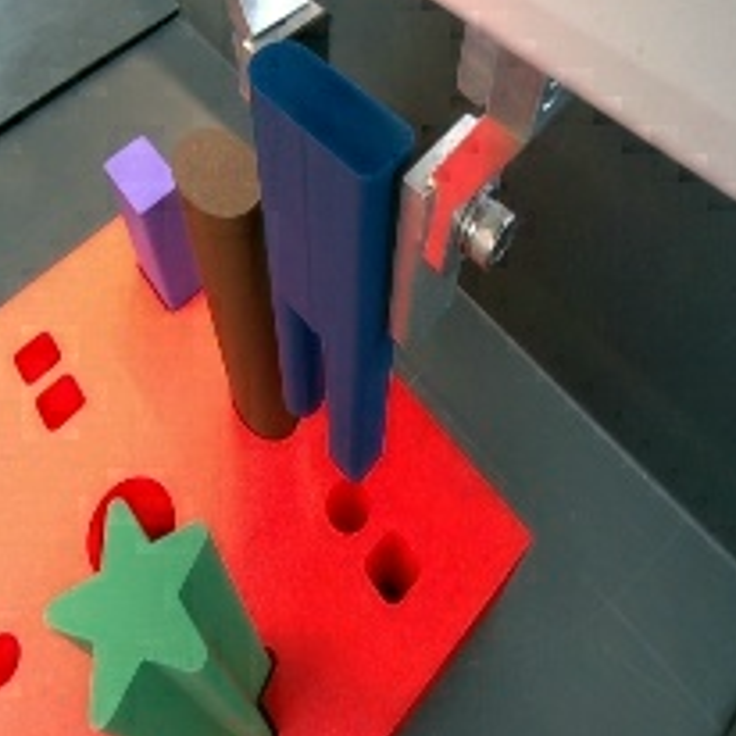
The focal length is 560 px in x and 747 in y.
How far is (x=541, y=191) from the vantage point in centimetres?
27.8

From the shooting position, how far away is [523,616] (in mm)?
258

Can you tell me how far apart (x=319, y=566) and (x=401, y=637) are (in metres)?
0.04

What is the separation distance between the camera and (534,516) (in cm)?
27.7

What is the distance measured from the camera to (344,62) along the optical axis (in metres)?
0.35

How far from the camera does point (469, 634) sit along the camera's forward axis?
0.23m

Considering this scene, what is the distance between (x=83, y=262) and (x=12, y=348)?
47mm

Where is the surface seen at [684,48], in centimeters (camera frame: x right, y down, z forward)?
(3.5, -2.7, 6.3)

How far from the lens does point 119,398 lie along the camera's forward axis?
0.24m

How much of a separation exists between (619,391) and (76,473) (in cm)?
25.5

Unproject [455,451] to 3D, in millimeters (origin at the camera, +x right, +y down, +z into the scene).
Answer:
(36, 26, 236)

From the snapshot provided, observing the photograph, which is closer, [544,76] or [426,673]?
[544,76]

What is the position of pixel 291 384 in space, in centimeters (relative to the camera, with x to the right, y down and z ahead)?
(-2.6, 0.4, 18.5)

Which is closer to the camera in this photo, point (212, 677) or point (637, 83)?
point (637, 83)

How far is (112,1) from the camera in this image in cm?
41.9

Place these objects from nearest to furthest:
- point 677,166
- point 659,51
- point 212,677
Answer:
point 659,51
point 212,677
point 677,166

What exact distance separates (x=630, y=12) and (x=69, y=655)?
0.732 ft

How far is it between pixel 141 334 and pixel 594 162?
8.53 inches

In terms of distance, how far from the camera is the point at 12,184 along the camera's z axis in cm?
36.7

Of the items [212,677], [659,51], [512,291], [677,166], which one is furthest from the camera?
[512,291]

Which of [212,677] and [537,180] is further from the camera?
[537,180]

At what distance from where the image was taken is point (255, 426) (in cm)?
23.0

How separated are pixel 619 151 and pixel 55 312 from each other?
26.7 centimetres
